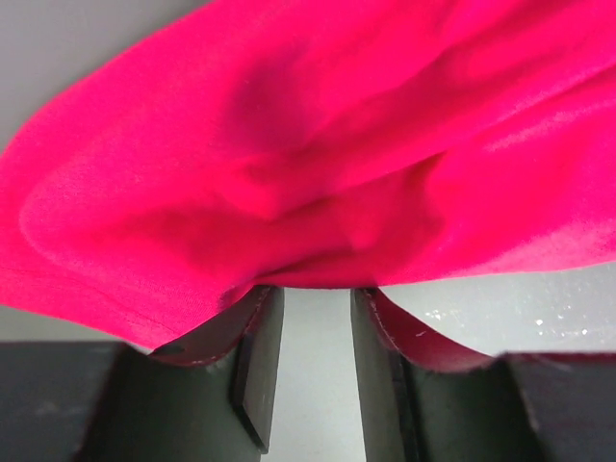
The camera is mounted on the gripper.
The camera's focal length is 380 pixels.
the spot at pixel (x=320, y=403) vs the spot at pixel (x=537, y=293) nearer camera: the spot at pixel (x=537, y=293)
viewer distance to the spot at pixel (x=348, y=293): 15 cm
distant one of the spot at pixel (x=436, y=295), the spot at pixel (x=257, y=204): the spot at pixel (x=436, y=295)
the spot at pixel (x=329, y=124)–the spot at pixel (x=257, y=204) distance: 4 cm
camera-to-spot at pixel (x=522, y=155) distance: 12 cm
